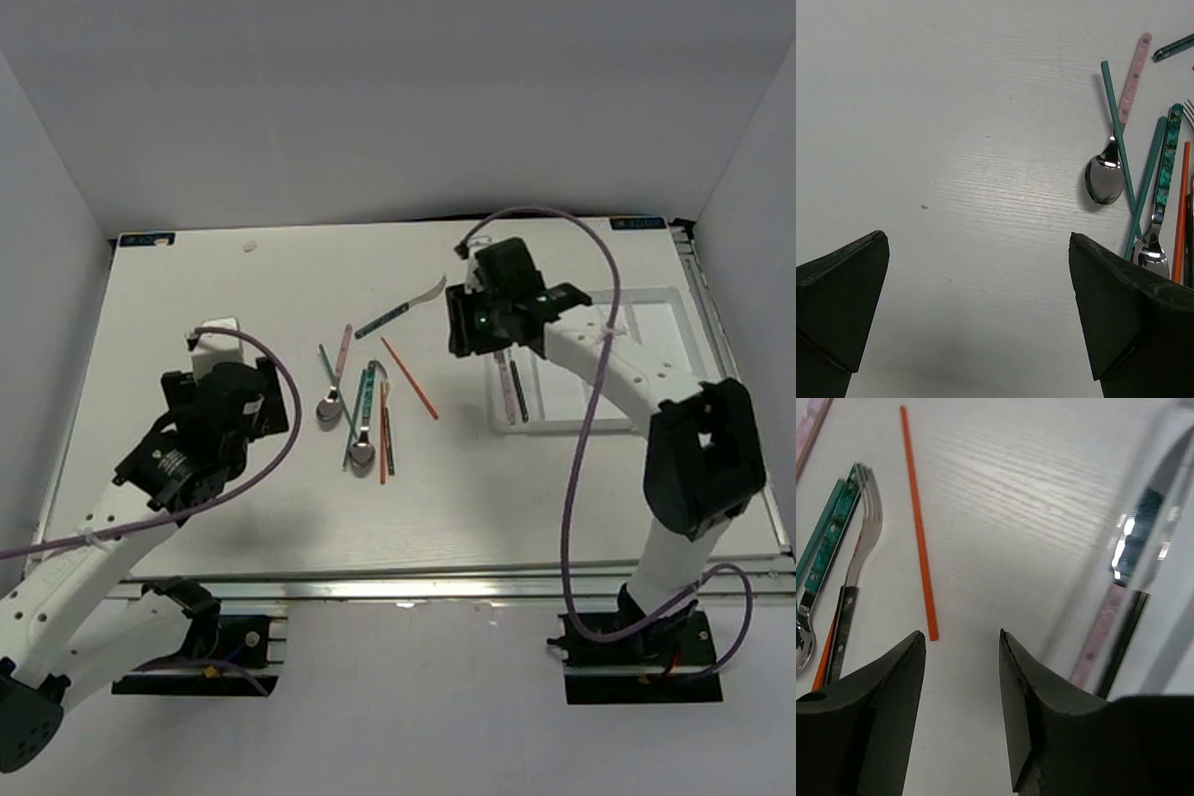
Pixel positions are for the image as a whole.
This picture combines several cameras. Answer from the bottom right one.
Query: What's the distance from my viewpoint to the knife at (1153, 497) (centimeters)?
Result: Depth: 23.9 centimeters.
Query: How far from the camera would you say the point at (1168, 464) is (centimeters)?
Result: 23.4 centimeters, roughly.
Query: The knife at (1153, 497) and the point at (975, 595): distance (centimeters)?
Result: That's roughly 15.0 centimeters.
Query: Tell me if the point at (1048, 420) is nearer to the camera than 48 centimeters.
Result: Yes
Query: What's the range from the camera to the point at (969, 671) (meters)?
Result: It's 0.279 meters away.
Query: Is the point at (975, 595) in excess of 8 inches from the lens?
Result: Yes
